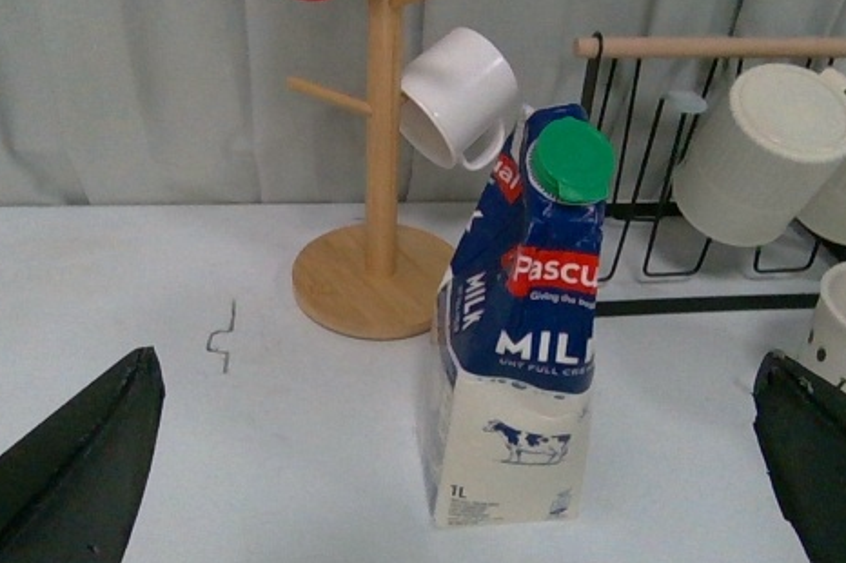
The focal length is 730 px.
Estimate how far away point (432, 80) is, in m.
0.452
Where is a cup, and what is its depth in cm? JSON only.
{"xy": [458, 88], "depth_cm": 45.3}
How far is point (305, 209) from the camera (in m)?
0.618
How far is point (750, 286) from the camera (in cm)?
53.4
